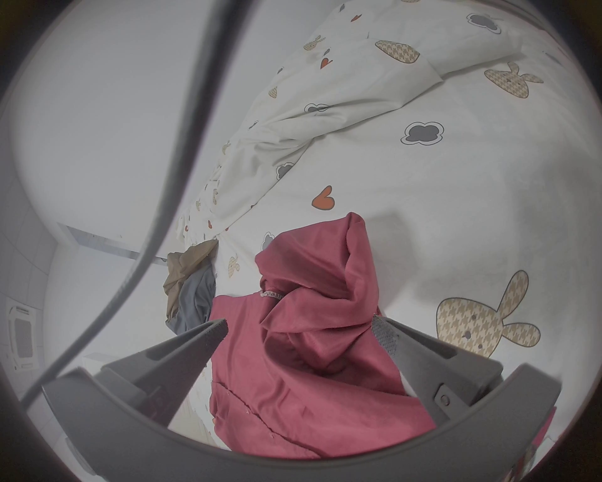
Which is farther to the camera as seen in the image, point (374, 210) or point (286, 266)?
point (374, 210)

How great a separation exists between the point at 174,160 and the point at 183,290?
0.79 metres

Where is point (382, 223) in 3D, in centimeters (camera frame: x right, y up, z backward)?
(7.8, 1.7, -14.4)

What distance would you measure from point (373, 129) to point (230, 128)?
77.9cm

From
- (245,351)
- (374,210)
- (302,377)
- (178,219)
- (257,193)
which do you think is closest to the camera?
(302,377)

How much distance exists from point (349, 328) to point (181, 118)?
3.310 ft

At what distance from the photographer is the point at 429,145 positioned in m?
0.12

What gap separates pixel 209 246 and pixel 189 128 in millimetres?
626

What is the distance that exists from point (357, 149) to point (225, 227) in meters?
0.50

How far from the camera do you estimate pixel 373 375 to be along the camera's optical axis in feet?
0.33

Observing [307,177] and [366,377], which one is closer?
[366,377]

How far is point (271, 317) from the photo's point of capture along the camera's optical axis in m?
0.12

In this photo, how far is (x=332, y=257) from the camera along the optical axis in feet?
0.39

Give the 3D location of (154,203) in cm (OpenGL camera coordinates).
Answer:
(-117.6, 30.7, -101.3)

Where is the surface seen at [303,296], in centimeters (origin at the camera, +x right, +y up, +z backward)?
(0.2, -3.8, -11.0)

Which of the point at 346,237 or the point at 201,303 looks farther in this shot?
the point at 201,303

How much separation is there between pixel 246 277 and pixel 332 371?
0.25 metres

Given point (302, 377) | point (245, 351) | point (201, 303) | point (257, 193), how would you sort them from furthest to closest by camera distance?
point (201, 303), point (257, 193), point (245, 351), point (302, 377)

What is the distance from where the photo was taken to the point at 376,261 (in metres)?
0.14

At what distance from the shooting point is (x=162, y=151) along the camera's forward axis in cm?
67.7

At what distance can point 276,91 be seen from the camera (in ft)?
1.19

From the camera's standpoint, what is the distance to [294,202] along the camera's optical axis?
262mm

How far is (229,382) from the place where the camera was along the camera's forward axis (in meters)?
0.28
